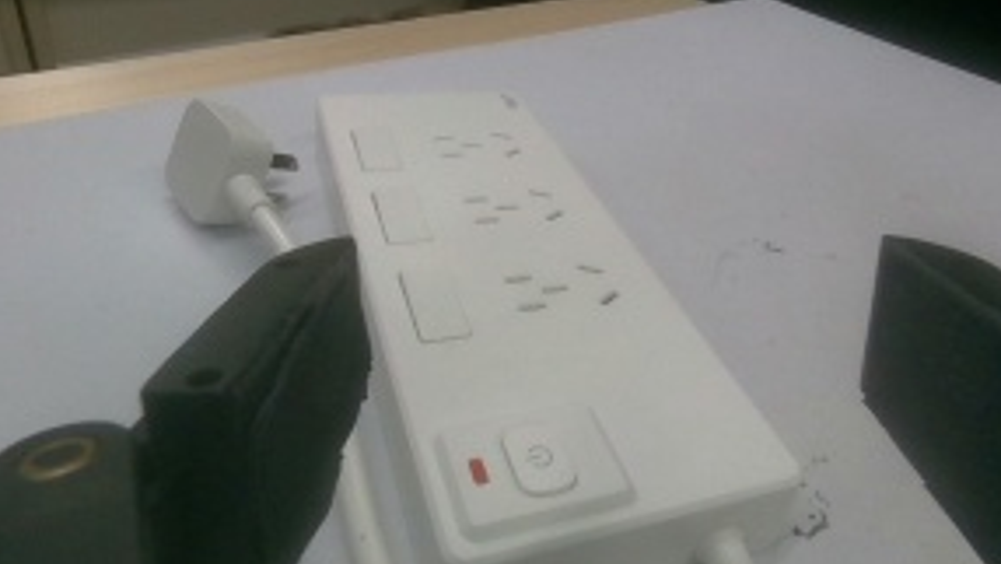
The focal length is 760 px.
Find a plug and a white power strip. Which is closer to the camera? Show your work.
Plug: at (218, 159), depth ≈ 25.1 cm
White power strip: at (586, 446), depth ≈ 17.2 cm
Compare the depths: 17.2 < 25.1
Closer to the camera: white power strip
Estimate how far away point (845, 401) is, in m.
0.233
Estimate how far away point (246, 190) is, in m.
0.248
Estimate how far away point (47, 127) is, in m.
0.303
